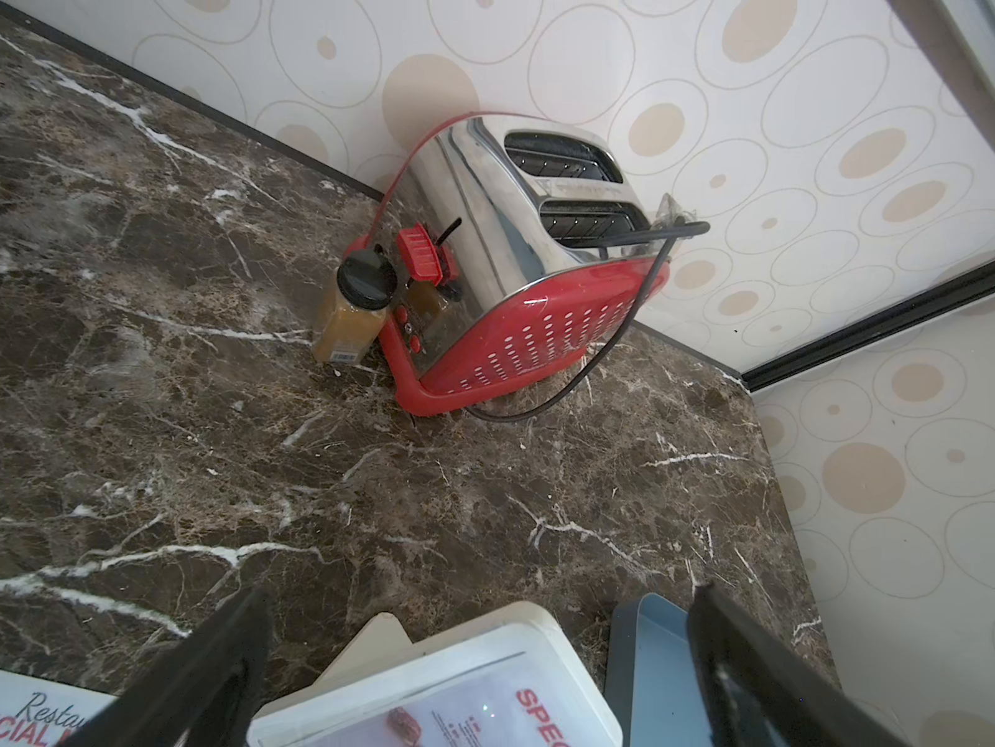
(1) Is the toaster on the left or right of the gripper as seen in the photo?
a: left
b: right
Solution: b
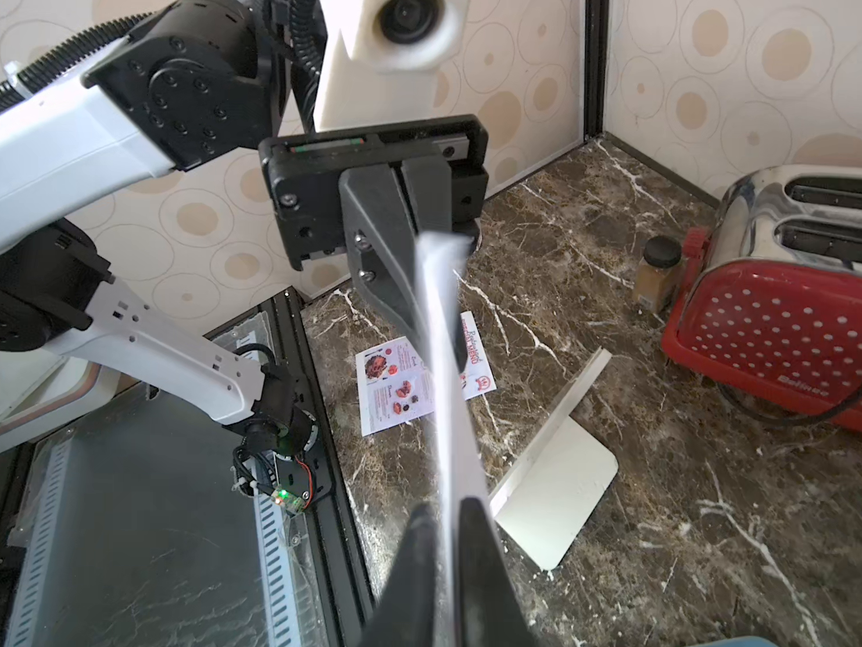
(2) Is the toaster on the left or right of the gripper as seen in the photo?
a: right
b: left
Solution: a
